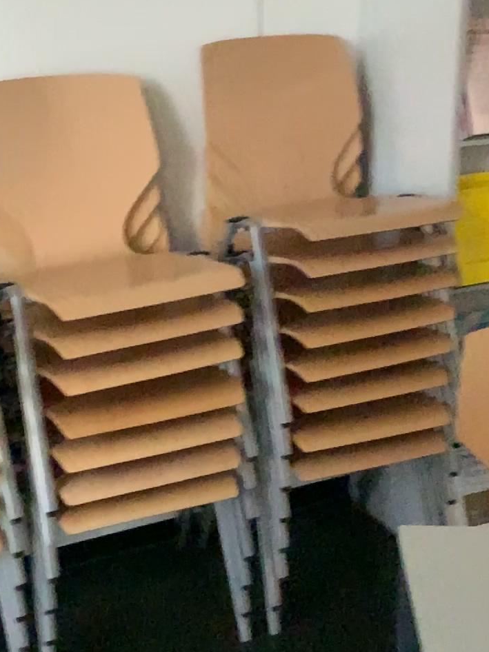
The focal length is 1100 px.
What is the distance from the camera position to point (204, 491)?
93.8 inches

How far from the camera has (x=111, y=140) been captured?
254 centimetres

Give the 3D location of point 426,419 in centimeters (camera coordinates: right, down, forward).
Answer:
(43, 22, 261)

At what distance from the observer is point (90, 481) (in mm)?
2317

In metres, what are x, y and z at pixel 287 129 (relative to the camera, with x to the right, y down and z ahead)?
(0.11, -0.49, 2.74)

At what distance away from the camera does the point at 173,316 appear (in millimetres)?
2252

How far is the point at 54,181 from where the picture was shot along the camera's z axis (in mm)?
2485

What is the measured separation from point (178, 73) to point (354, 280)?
697mm

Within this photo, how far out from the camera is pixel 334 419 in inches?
100

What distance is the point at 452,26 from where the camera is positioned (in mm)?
2643

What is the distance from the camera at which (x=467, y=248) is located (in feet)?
8.94

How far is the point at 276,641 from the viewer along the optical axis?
2.63m

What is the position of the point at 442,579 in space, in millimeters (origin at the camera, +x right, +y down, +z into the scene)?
(283, 363, 1583)
